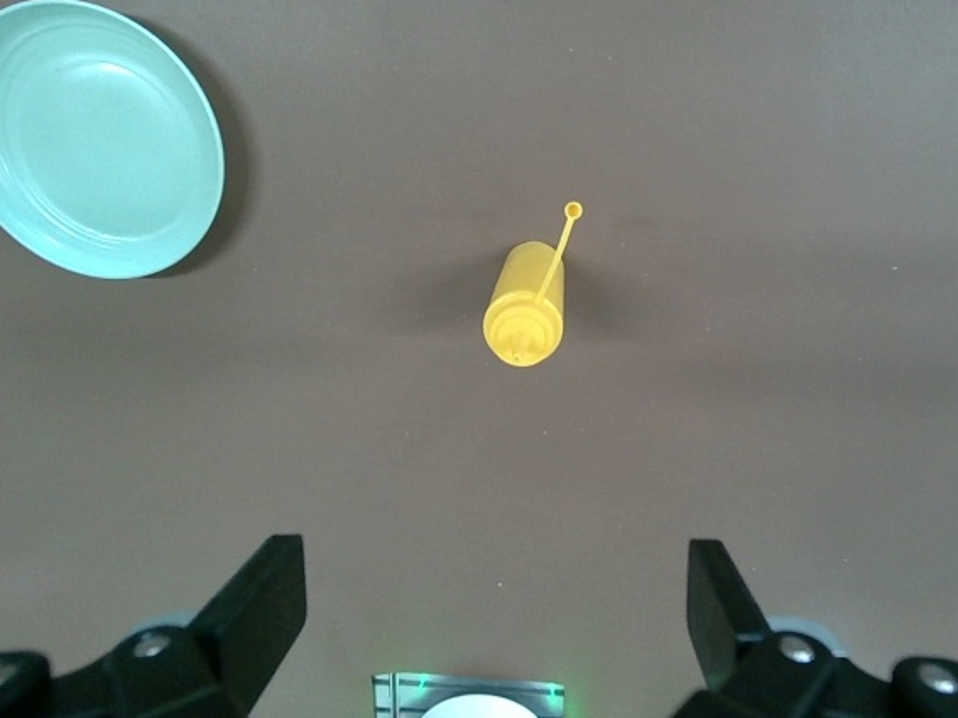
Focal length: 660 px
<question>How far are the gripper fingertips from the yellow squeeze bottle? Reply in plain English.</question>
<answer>Looks like 21 cm.</answer>
